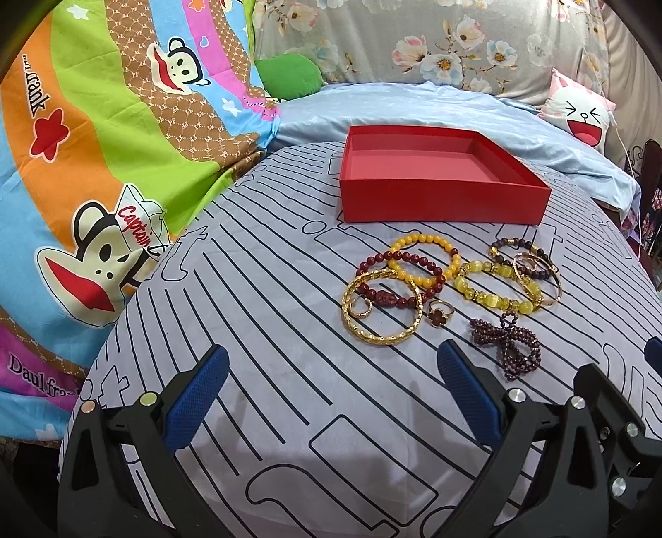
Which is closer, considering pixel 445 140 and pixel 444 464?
pixel 444 464

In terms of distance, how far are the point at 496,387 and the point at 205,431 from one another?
16.3 centimetres

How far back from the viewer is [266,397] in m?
0.14

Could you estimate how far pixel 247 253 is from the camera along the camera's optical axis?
24.8cm

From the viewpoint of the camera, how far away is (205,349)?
6.79 inches

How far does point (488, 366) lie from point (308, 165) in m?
0.38

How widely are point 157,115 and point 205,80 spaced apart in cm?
22.7

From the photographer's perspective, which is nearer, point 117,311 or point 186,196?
point 117,311

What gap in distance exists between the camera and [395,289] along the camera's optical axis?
0.20 m

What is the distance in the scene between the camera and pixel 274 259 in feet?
0.78

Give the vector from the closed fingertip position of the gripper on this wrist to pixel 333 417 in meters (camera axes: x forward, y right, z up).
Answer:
(0.001, 0.002, -0.052)

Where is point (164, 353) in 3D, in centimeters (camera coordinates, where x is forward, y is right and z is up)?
(16.9, -13.7, -6.9)

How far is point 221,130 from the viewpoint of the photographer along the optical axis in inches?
18.26

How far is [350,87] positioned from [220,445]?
130.0 cm

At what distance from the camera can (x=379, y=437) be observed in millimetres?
119

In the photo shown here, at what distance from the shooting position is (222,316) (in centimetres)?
19.4

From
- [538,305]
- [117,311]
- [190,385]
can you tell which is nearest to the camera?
[190,385]

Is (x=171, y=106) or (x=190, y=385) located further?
(x=171, y=106)

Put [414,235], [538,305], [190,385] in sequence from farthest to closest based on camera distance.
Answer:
1. [414,235]
2. [538,305]
3. [190,385]

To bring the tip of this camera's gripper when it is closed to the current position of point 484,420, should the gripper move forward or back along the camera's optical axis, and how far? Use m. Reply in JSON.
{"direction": "back", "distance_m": 0.069}

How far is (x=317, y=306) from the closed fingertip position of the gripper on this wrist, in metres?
0.06

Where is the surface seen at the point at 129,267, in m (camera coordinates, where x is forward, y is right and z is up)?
(0.275, -0.282, 0.003)

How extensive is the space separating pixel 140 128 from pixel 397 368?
0.50 meters

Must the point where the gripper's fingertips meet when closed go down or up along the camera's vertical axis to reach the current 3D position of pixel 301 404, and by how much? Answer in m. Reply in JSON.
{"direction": "down", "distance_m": 0.048}

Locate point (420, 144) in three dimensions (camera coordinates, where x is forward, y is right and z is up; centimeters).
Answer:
(39.2, 15.9, 22.1)

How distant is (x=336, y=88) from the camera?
990 mm

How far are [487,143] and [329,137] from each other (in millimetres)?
349
